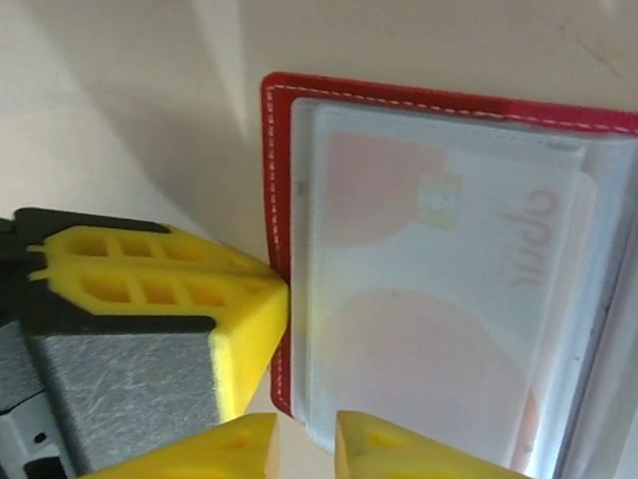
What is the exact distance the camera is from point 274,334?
14.7 cm

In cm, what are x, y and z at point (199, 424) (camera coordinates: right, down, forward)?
(-2.8, 4.3, 12.6)

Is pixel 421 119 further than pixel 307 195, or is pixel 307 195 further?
pixel 307 195

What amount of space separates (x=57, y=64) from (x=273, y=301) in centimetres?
12.0

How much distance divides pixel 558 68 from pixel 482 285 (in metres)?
0.04

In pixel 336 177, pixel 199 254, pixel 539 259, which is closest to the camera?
pixel 539 259

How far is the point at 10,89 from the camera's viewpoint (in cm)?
21.2

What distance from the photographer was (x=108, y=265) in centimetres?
12.5

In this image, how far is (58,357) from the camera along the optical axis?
10.0 centimetres

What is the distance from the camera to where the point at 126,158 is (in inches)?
7.09

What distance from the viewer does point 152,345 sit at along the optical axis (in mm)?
109

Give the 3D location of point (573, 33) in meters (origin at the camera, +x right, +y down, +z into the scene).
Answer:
(0.044, -0.035, 0.094)

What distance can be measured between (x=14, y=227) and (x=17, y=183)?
0.414 ft

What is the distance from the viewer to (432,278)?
0.375ft

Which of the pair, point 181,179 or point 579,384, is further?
point 181,179

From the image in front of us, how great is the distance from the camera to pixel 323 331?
0.455 ft

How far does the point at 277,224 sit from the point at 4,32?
0.14m

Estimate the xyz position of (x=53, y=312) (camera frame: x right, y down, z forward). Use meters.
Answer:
(-0.052, 0.014, 0.104)

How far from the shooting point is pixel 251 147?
0.15 m

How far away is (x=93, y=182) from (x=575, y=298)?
0.17 meters

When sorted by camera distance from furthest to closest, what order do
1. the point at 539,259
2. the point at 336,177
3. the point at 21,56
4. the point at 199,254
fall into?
the point at 21,56
the point at 199,254
the point at 336,177
the point at 539,259

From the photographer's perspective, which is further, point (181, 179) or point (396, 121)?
point (181, 179)

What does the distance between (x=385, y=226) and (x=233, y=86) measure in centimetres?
5.8
